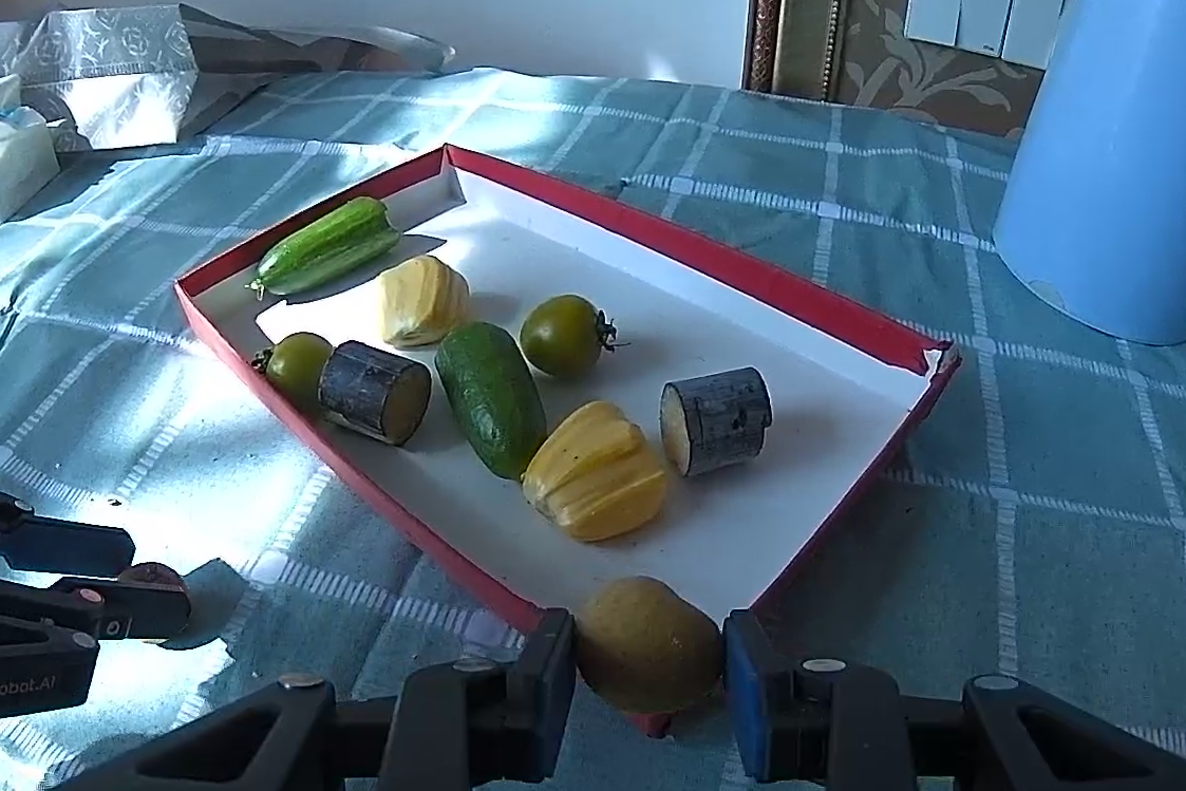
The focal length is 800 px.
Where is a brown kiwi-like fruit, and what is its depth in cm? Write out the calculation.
Pixel: (647, 642)
Endpoints: (585, 604), (710, 698)
Span in pixels = √((710 - 585)² + (698 - 604)²) = 156 px
Physical span ≈ 2.8 cm
Depth = focal length × physical span / span in pixels = 800 × 2.8 / 156 = 14.4 cm
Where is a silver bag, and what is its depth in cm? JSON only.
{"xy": [107, 64], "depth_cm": 49.5}
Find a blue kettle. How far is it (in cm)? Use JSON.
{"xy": [1173, 138], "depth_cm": 31.7}
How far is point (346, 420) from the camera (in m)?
0.295
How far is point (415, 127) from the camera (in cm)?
53.3
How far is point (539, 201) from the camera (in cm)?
41.4
